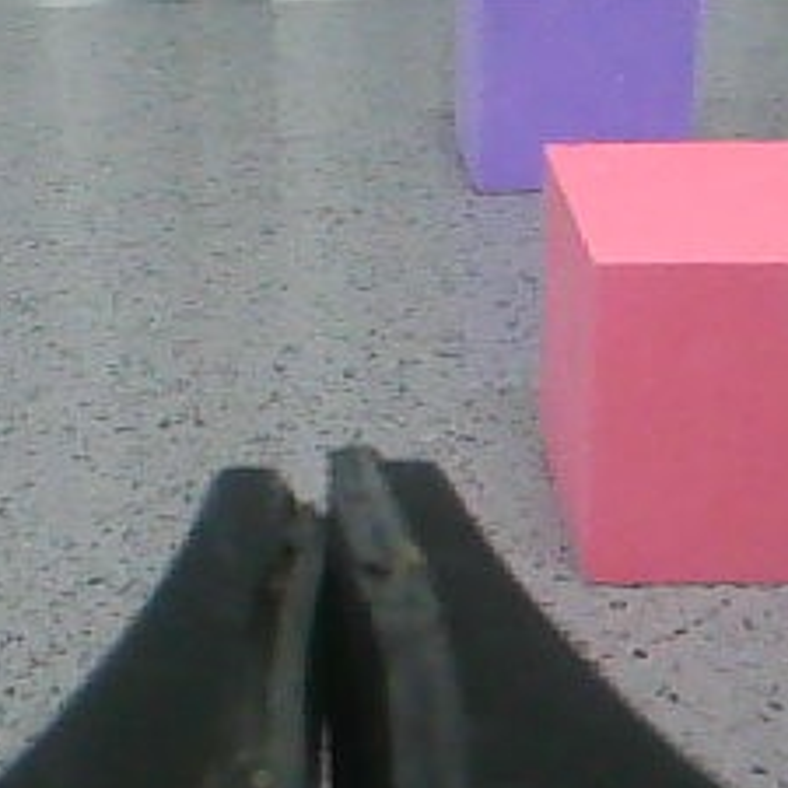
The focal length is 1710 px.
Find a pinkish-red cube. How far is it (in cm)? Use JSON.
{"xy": [754, 299], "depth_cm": 27.7}
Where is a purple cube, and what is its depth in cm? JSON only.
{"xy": [576, 29], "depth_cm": 46.7}
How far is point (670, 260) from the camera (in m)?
0.276
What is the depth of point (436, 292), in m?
0.415
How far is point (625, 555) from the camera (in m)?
0.295
